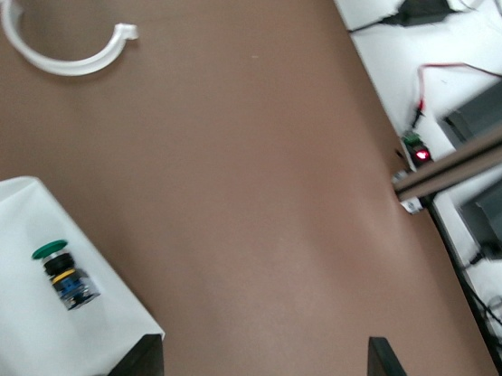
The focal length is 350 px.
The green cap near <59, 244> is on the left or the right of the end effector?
Pretty sure it's left.
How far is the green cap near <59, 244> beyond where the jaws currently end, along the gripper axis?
9.5 in from the fingertips.
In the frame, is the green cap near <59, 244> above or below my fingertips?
The green cap near <59, 244> appears above the fingertips in the frame.
